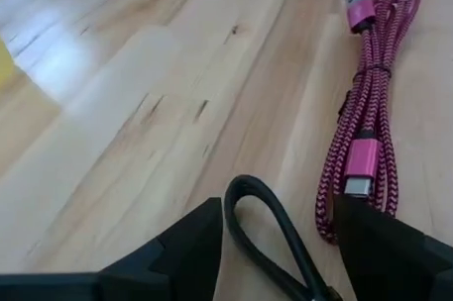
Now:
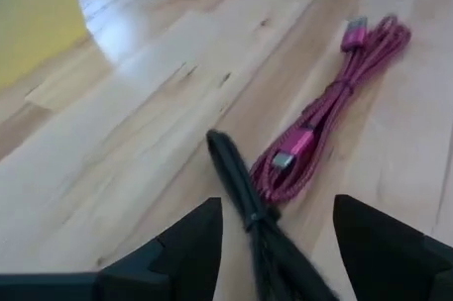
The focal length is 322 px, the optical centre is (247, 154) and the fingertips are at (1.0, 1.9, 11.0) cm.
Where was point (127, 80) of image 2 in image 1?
[79, 124]
